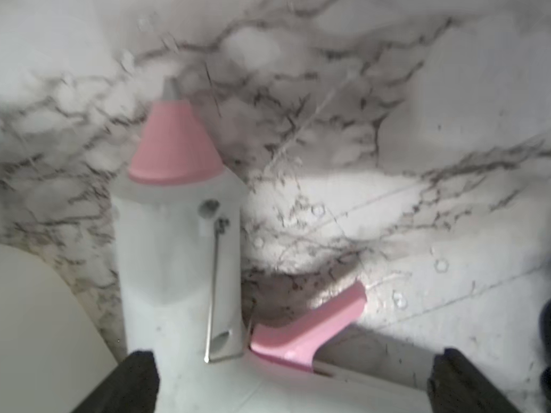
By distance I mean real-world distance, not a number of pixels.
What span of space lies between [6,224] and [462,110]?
0.199 meters

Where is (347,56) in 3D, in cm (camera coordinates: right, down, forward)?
(2.6, -5.1, 12.5)

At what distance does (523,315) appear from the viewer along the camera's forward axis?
0.477 ft

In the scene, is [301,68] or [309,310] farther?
[309,310]

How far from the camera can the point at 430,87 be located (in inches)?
4.87

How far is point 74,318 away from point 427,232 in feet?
0.503

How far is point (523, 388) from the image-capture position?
0.155m

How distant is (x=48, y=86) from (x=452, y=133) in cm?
16.0

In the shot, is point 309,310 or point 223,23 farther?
point 309,310

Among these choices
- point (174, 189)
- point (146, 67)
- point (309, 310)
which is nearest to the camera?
point (174, 189)

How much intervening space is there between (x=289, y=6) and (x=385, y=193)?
75 mm

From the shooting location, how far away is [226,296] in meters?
0.132

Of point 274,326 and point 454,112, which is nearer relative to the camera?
point 454,112

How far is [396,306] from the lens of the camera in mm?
153

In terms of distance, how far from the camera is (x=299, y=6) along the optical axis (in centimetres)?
12.3

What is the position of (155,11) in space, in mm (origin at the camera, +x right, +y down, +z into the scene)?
(-45, -69, 132)

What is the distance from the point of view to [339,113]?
0.132 meters

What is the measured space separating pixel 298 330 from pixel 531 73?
12.2cm

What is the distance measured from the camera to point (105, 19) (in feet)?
0.445

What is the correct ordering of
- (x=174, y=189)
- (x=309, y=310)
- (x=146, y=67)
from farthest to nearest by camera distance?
(x=309, y=310) → (x=146, y=67) → (x=174, y=189)

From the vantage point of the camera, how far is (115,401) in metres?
0.083

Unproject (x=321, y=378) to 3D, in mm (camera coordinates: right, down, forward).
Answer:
(19, 64, 149)

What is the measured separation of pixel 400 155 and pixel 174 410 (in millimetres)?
118
